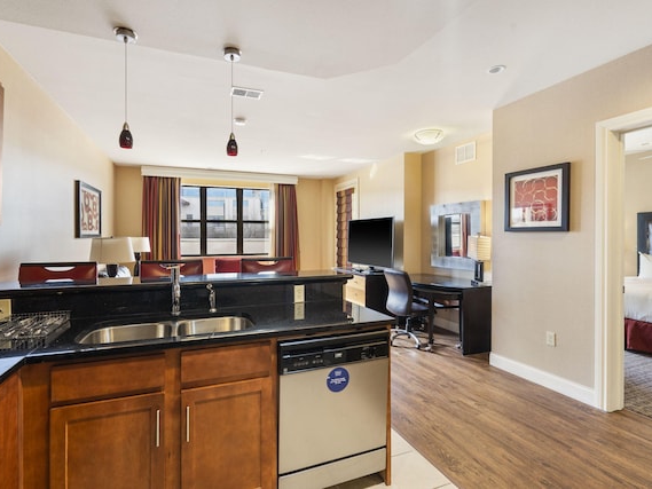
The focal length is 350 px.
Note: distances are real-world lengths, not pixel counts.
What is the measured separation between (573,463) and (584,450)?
0.60 feet

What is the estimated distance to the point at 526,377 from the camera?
126 inches

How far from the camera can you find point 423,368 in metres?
3.47

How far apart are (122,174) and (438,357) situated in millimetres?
5880

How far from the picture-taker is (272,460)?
1.60 m

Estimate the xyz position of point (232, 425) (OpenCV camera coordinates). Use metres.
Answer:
(-0.41, 0.79, 1.52)

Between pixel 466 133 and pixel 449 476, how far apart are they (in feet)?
11.9

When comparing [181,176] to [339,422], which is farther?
[181,176]

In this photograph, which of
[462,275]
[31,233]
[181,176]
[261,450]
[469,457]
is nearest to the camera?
[261,450]

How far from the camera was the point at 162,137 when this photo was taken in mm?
4373

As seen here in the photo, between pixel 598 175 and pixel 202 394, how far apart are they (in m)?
2.99

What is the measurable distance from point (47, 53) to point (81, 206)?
2023mm

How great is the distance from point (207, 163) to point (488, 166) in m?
4.27

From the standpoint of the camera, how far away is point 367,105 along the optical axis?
339 cm

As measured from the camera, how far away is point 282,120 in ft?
12.4

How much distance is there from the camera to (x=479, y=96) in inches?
126

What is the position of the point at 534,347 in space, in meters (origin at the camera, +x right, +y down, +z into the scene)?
(1.81, 0.90, 3.14)

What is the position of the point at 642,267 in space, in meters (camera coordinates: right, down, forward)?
(4.57, 0.33, 5.27)

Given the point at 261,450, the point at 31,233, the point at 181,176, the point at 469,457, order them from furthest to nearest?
the point at 181,176, the point at 31,233, the point at 469,457, the point at 261,450

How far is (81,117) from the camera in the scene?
11.7ft

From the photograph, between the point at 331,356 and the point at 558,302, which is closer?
the point at 331,356

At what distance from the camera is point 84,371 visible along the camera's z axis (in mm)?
1292

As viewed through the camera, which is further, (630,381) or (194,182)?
(194,182)
